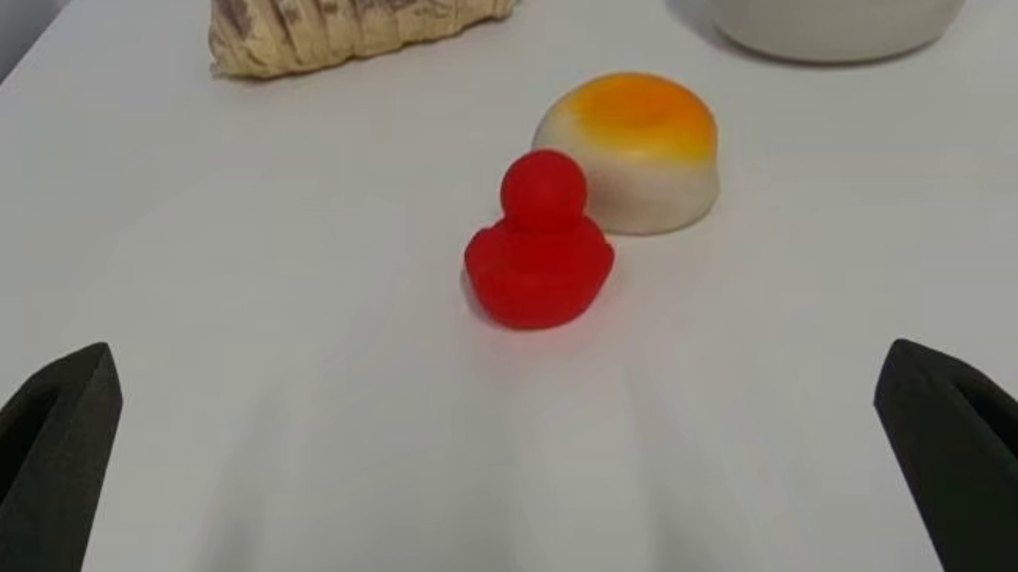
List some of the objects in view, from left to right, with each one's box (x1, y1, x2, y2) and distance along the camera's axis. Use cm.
- red toy: [464, 148, 615, 330], 30.0 cm
- yellow and white bun: [533, 73, 719, 234], 32.2 cm

